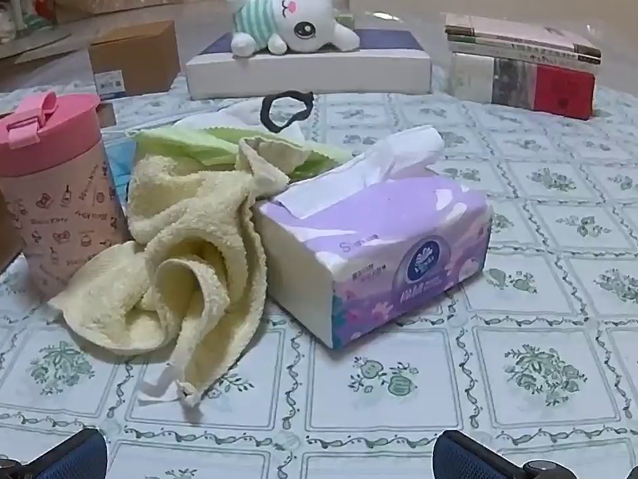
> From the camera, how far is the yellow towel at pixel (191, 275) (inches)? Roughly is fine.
About 11 inches.
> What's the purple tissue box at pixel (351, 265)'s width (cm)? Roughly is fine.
About 8 centimeters.
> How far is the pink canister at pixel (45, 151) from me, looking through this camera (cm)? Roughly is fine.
About 28 centimeters.
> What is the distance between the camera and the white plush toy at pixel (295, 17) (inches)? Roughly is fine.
About 24 inches.
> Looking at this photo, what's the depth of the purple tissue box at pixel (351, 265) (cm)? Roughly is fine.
About 26 centimeters.
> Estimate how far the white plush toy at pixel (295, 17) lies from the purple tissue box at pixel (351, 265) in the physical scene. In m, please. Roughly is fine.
About 0.53 meters.
